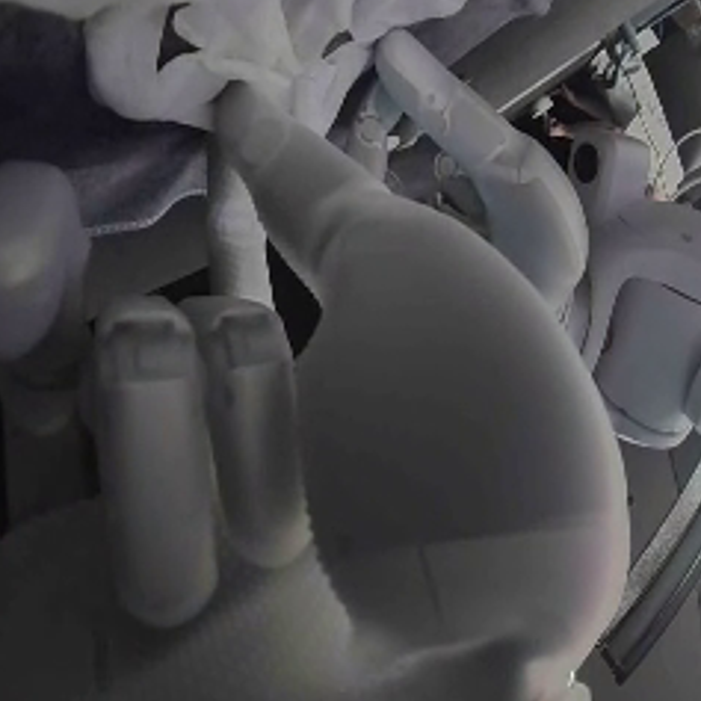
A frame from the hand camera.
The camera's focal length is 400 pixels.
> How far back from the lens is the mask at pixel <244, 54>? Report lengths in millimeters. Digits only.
82
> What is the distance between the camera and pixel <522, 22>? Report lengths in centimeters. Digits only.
19.5
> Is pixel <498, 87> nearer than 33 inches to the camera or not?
yep
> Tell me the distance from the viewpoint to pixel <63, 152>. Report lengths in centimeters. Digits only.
7.6
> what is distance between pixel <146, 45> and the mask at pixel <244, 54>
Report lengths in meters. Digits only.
0.027
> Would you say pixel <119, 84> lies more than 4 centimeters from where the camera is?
yep
